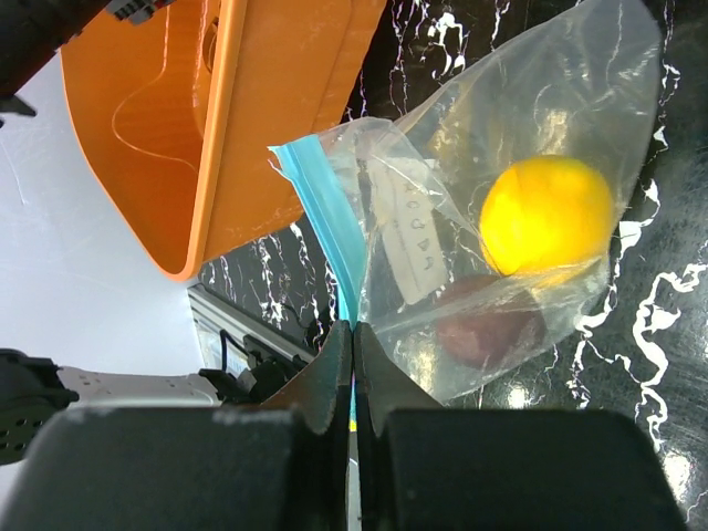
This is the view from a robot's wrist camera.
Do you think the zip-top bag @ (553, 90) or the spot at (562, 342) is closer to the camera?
The zip-top bag @ (553, 90)
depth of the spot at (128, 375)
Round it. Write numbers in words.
Fifty centimetres
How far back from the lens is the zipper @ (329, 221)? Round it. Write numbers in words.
Fourteen centimetres
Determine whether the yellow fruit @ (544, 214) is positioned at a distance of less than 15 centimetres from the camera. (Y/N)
N
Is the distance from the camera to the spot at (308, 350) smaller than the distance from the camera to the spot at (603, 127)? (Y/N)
N
